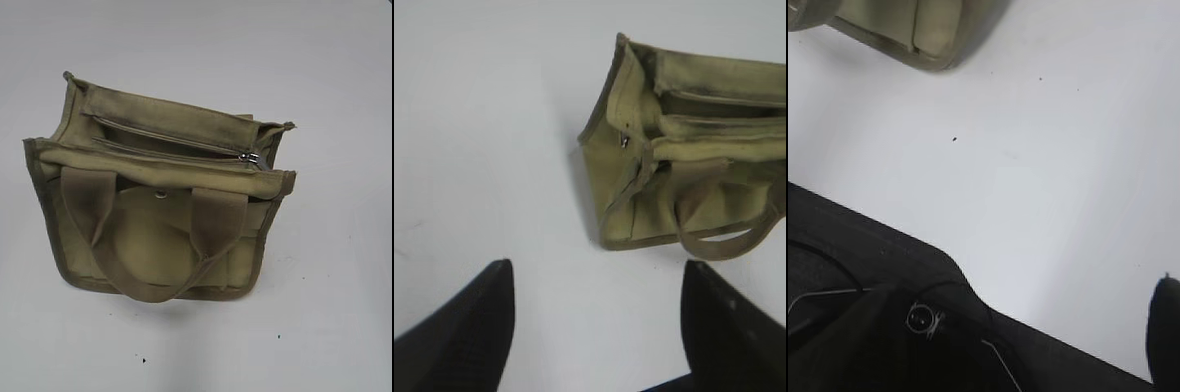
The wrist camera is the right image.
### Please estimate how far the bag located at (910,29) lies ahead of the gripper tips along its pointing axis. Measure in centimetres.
31.5 centimetres

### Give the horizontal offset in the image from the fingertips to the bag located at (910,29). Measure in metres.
Left 0.085 metres

